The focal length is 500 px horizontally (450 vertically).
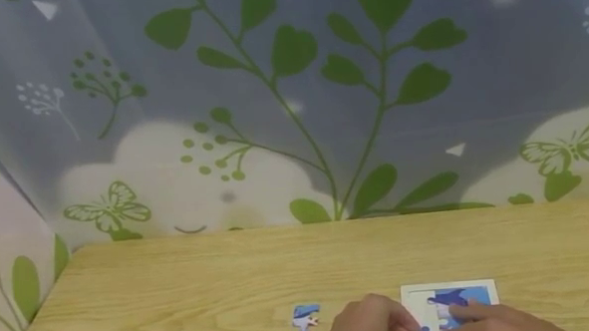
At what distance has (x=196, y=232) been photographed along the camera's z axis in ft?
2.408

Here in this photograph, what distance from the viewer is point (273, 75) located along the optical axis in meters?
0.555

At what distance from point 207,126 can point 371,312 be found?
30.9 centimetres

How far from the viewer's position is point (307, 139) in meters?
0.609

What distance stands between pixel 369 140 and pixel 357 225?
0.487 ft

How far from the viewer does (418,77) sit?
1.752ft

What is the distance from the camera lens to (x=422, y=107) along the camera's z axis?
56.4cm

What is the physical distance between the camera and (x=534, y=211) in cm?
61.9

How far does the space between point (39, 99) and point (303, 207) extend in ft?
1.109

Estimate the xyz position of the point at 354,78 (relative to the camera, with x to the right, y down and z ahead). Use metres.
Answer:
(0.066, -0.106, 0.547)

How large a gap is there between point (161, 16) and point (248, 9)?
0.087 metres

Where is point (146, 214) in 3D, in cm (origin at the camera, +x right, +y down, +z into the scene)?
(-20.1, 7.5, 72.6)

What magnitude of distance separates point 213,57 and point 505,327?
414 millimetres

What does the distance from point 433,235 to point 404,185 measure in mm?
82

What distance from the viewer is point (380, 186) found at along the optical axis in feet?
2.127

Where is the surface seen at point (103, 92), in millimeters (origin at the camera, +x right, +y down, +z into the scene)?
(-209, -90, 600)

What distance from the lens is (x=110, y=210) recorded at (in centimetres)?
72.8

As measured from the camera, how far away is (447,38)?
1.648ft
